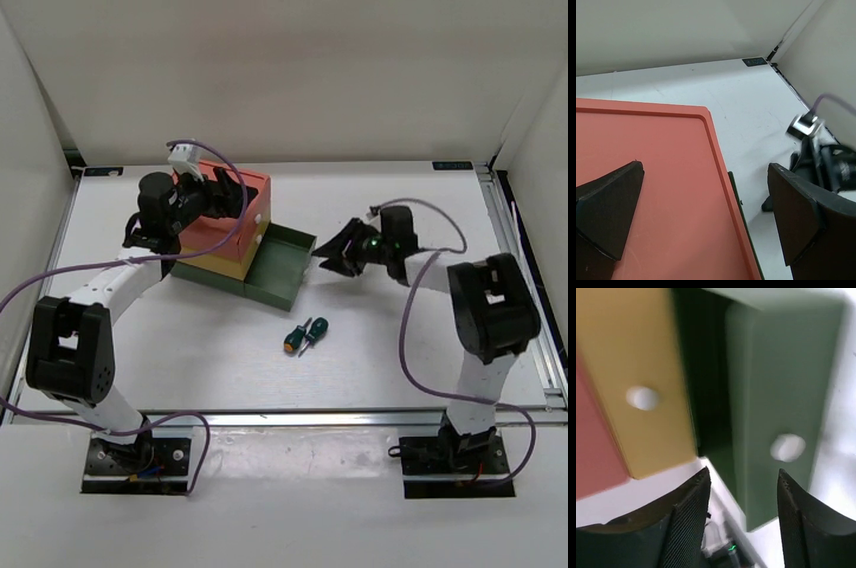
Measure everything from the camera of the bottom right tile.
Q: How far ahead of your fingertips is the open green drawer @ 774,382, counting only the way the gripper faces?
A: Roughly 4.3 cm.
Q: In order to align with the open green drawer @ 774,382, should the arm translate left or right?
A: Right.
